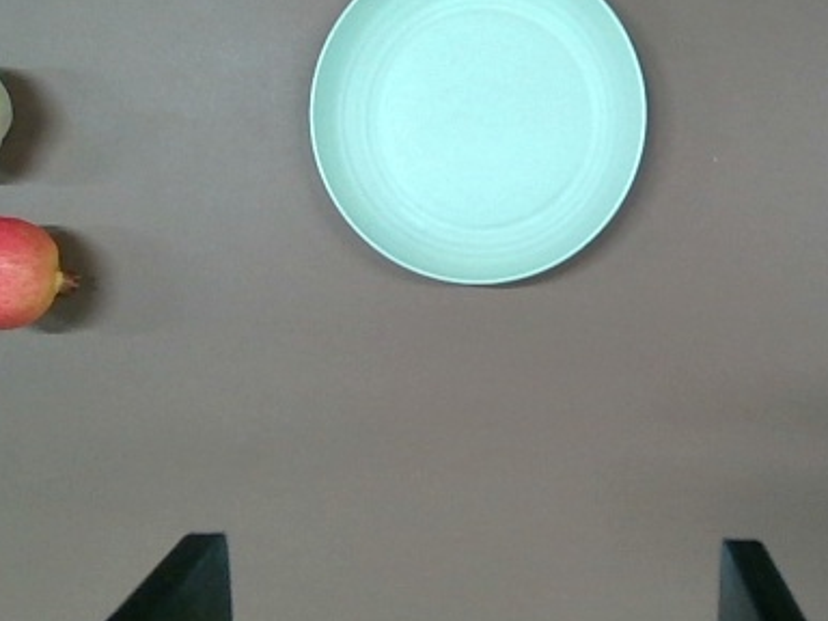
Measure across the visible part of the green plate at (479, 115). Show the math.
Physical size ≈ 23.3 cm
Edges: (309, 115), (647, 115)
Apparent size = 647 - 309 = 338 px
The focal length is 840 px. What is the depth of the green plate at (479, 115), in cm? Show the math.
Distance = focal length × physical size / apparent size = 840 × 23.3 / 338 = 57.9 cm
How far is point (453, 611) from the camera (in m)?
0.607
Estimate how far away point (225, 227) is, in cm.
59.9
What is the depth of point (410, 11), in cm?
57.3
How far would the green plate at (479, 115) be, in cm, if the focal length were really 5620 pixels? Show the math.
Distance = focal length × physical size / apparent size = 5620 × 23.3 / 338 = 387.4 cm
